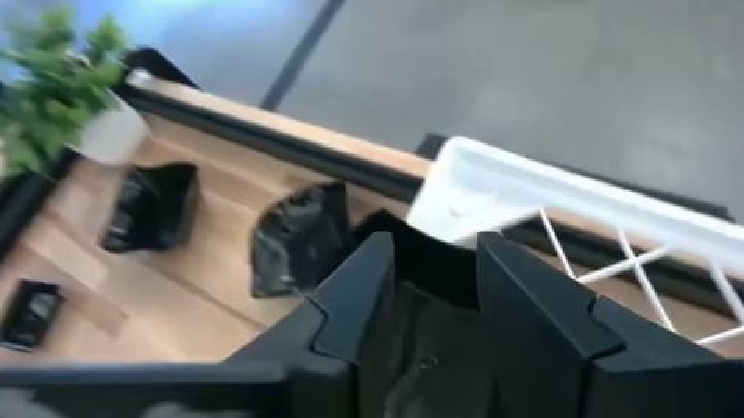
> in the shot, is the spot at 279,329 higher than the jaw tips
No.
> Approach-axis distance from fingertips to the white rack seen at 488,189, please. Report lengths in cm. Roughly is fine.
12 centimetres or so.
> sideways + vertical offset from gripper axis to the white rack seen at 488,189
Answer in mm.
The sideways and vertical offset from the gripper's axis to the white rack seen at 488,189 is 31 millimetres to the right and 33 millimetres down.
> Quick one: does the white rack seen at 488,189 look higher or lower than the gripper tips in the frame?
The white rack seen at 488,189 is higher in the frame.
